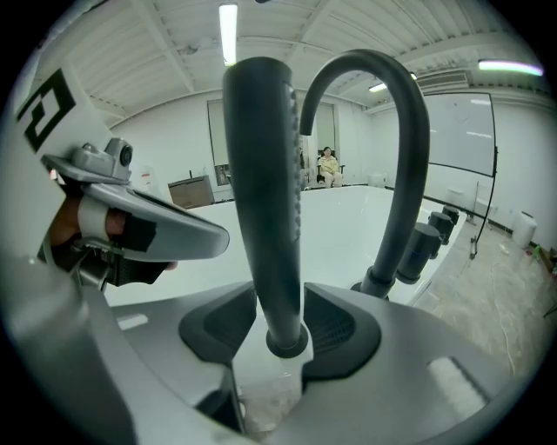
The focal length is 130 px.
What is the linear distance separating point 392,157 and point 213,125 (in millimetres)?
4670

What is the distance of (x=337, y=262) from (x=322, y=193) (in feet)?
1.47

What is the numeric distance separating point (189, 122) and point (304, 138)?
2.80 meters

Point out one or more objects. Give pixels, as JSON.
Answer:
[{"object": "curved black faucet", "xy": [413, 156]}]

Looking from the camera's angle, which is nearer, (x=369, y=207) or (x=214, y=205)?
(x=214, y=205)

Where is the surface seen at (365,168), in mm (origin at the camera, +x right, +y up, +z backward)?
(2633, 1611, -3514)

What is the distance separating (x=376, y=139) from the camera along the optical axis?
3095 millimetres

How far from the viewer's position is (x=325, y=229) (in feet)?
2.69

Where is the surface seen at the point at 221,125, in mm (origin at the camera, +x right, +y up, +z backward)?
(-1365, 2152, -2453)

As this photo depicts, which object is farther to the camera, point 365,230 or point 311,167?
point 311,167

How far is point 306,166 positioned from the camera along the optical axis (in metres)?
3.43

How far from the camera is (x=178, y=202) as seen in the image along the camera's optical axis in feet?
7.21

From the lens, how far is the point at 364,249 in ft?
2.59

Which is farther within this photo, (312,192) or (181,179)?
(181,179)

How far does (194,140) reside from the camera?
2.34 meters

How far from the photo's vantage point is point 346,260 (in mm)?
775

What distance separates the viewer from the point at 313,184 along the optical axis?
3309mm

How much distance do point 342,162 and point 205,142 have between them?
139.10 inches
